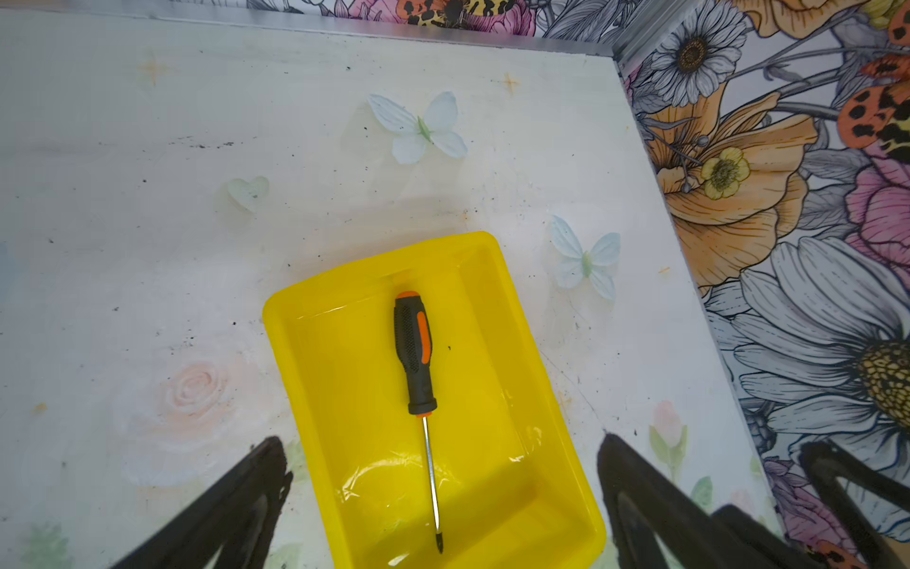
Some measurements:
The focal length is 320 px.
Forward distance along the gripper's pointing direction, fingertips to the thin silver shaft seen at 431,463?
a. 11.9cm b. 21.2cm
a
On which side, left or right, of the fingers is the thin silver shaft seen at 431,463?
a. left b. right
a
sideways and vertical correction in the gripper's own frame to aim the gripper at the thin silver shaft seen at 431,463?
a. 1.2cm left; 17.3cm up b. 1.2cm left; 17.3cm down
b
